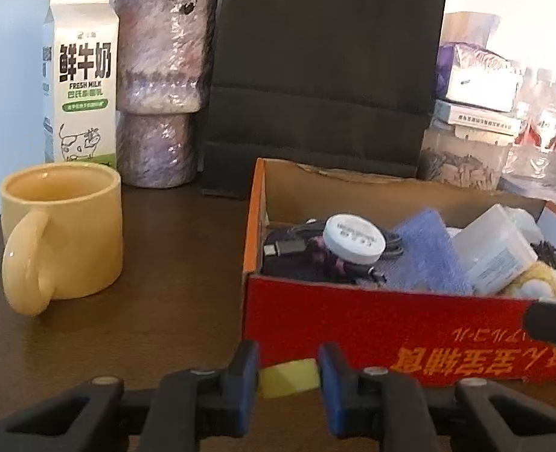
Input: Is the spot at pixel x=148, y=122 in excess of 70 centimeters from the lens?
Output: nope
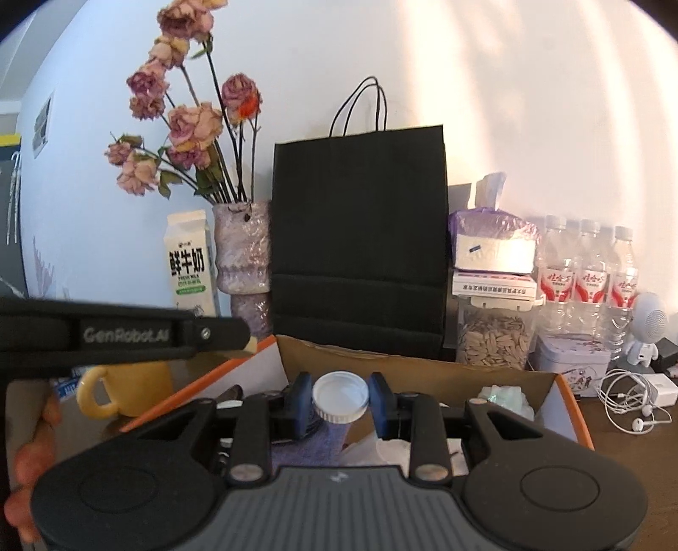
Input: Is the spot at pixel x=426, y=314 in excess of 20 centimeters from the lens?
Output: yep
